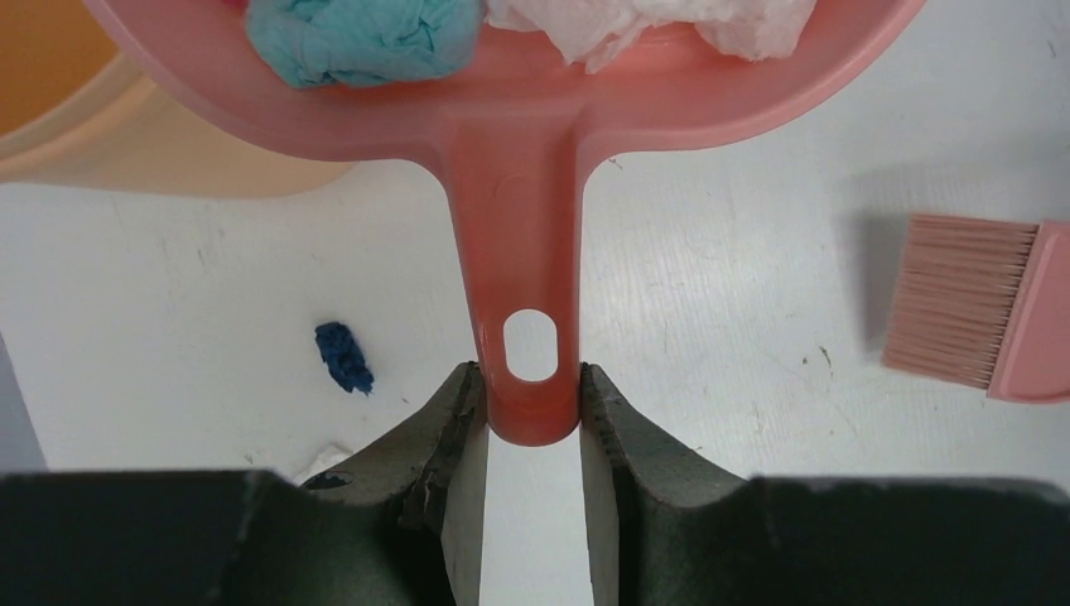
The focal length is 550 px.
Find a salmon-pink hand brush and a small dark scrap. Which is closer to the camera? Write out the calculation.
Salmon-pink hand brush: at (978, 333), depth ≈ 34.3 cm
Small dark scrap: at (340, 350), depth ≈ 40.9 cm
Depths: 34.3 < 40.9
Closer to the camera: salmon-pink hand brush
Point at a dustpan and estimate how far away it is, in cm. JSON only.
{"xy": [510, 126], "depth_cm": 9.5}
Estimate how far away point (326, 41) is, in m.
0.091
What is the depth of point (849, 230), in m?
0.408
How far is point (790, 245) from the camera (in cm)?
40.9
